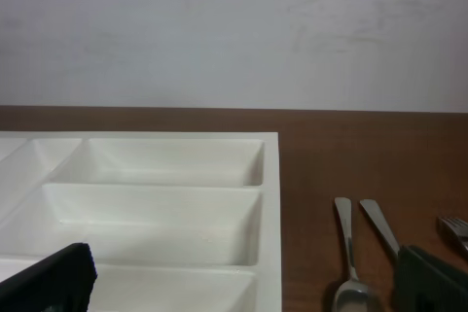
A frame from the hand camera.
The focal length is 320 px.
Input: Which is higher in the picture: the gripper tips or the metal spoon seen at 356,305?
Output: the gripper tips
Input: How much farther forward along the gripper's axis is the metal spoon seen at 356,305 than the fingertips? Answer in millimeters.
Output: ~109mm
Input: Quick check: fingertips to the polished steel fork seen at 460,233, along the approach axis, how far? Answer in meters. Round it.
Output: ~0.18m
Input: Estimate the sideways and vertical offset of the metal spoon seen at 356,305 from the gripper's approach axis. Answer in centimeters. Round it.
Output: right by 10cm / down by 16cm
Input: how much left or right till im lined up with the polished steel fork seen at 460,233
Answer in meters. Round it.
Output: right by 0.22m
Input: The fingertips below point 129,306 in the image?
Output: no
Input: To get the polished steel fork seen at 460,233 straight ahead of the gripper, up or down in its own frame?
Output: down
